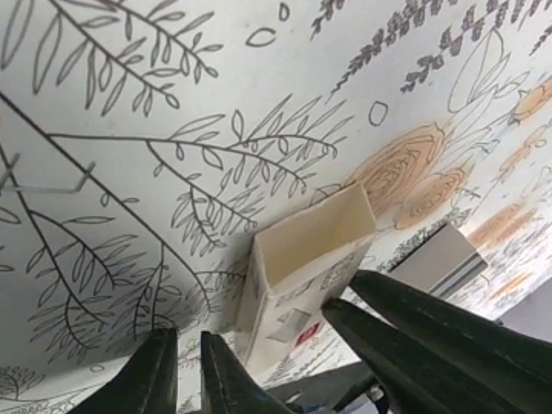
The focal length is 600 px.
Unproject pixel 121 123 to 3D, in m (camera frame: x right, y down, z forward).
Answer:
(-0.021, -0.011, 0.080)

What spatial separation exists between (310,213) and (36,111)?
0.081 metres

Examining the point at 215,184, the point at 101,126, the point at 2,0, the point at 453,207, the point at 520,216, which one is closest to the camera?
the point at 2,0

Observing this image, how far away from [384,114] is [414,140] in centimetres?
2.4

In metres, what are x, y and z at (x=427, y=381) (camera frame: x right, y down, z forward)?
(0.034, 0.039, 0.138)

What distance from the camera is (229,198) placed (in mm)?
114

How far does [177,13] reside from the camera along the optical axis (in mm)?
73

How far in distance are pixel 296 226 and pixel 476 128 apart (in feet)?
0.203

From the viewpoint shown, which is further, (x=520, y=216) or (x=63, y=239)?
(x=520, y=216)

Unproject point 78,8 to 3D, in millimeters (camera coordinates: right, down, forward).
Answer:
(-21, -21, 63)

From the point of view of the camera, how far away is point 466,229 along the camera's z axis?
0.858 feet

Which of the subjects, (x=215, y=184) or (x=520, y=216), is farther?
(x=520, y=216)

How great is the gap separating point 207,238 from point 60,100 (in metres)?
0.055

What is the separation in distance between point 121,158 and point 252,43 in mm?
24

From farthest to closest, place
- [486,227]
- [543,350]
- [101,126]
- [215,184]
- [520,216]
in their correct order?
[520,216] > [486,227] > [543,350] > [215,184] > [101,126]

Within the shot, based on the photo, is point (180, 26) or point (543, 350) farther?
point (543, 350)

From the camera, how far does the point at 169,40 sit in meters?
0.075

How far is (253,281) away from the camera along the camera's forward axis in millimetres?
140

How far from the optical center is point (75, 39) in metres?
0.066

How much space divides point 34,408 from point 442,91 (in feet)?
0.381

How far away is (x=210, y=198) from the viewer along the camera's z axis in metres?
0.110

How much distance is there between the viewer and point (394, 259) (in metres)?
0.225

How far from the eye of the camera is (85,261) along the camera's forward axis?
0.099 meters
